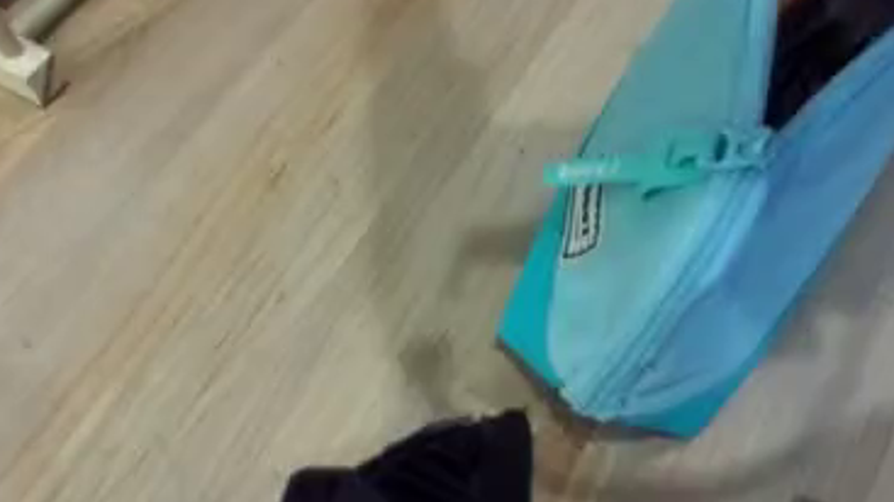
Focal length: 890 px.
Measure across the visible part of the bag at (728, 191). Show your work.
Actual size: about 8.4 cm
Edges: (606, 111), (824, 254)
Size in pixels = sqrt((824 - 606)^2 + (254 - 111)^2) = 261 px
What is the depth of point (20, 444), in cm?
27.9
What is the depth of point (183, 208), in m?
0.316
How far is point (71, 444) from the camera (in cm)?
28.0
